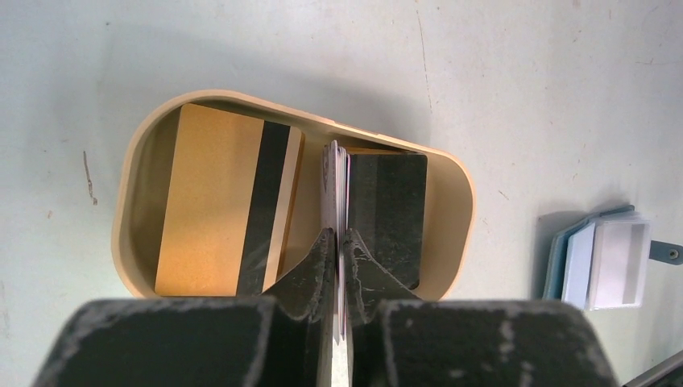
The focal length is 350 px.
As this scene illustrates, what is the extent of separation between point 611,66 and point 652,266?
0.270m

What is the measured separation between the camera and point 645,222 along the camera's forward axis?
33.9 cm

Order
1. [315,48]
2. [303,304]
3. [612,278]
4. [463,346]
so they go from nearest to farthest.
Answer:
[463,346], [303,304], [315,48], [612,278]

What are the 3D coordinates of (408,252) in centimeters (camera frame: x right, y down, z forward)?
(4.0, 3.6, 21.4)

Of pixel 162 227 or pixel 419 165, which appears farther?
pixel 419 165

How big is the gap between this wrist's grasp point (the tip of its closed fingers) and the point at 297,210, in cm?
5.8

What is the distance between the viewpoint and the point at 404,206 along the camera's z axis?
0.683ft

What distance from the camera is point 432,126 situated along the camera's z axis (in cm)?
24.6

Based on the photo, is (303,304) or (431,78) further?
(431,78)

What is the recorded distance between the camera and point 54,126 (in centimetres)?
15.5

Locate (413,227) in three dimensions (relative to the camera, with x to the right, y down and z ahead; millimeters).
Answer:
(43, 20, 213)

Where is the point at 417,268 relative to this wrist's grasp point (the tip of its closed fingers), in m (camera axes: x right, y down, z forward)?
(0.048, 0.028, 0.068)

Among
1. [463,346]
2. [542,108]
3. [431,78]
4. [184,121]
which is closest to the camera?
[463,346]

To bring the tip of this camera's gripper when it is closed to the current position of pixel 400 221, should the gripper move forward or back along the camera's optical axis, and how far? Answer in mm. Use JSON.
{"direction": "forward", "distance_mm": 59}

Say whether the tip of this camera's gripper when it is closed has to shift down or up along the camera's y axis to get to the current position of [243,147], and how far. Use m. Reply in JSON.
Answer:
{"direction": "up", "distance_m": 0.039}

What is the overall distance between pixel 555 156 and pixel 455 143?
120mm

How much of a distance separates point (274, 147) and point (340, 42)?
0.087 meters

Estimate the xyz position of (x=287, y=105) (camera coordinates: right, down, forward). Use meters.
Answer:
(-0.032, -0.051, 0.199)

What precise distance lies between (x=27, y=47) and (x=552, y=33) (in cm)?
34.3

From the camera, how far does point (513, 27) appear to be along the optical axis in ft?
0.866

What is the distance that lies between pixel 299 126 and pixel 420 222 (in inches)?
3.73

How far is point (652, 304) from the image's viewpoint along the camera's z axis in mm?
445

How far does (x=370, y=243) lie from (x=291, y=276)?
0.114 metres

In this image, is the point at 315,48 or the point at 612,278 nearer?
the point at 315,48

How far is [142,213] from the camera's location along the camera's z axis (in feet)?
0.547

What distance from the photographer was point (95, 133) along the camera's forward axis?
162 mm

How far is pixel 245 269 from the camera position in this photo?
0.546 ft
